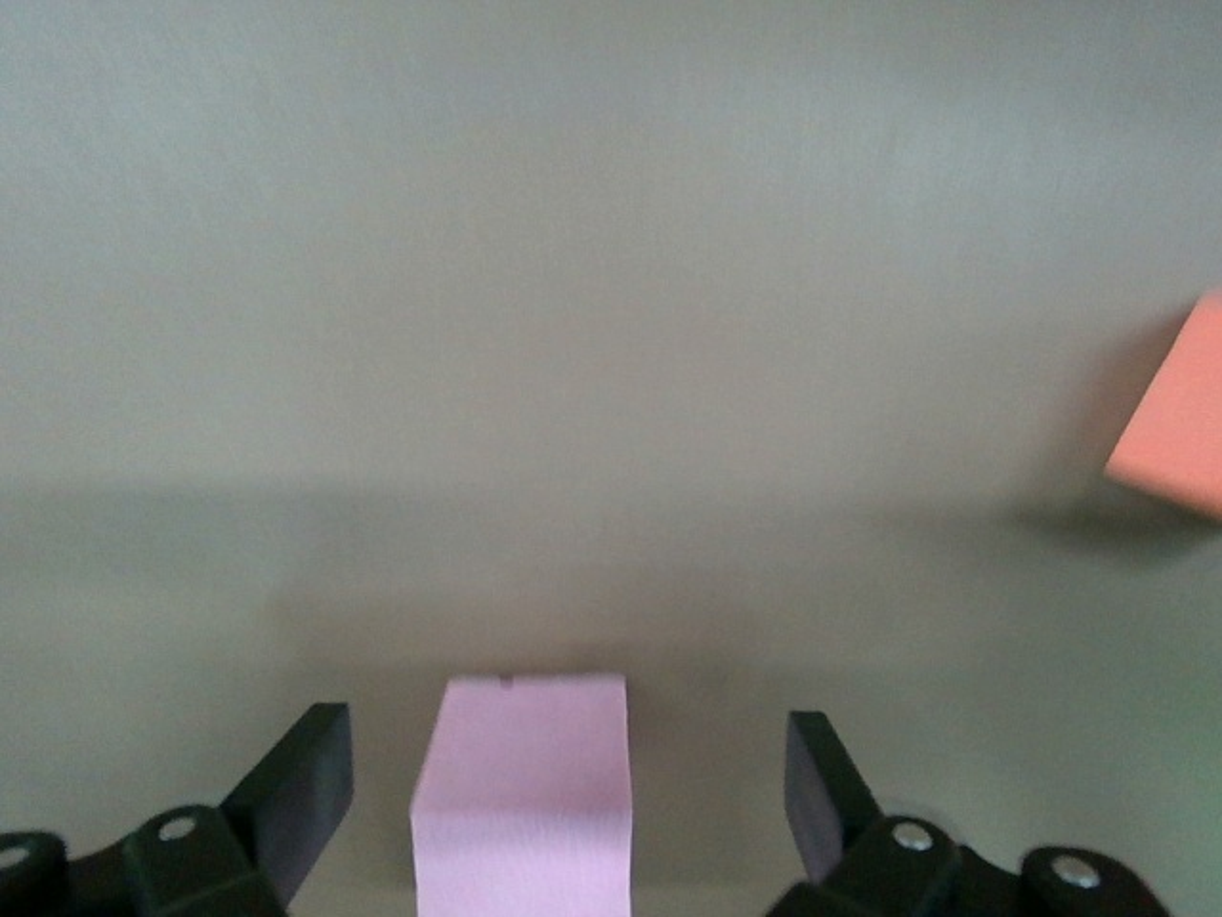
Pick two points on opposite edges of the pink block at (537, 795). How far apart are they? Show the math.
Real size ≈ 5.7 cm
Opposite edges: (415, 795), (631, 795)
Apparent size = 631 - 415 = 216 px
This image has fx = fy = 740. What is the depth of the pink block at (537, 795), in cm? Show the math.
Distance from the camera = focal length × real size / apparent size = 740 × 5.7 / 216 = 19.5 cm
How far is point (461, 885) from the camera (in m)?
0.192
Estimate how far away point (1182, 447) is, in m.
0.228
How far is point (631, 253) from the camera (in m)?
0.229
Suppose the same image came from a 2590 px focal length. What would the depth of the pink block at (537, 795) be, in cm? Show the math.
Distance from the camera = focal length × real size / apparent size = 2590 × 5.7 / 216 = 68.3 cm
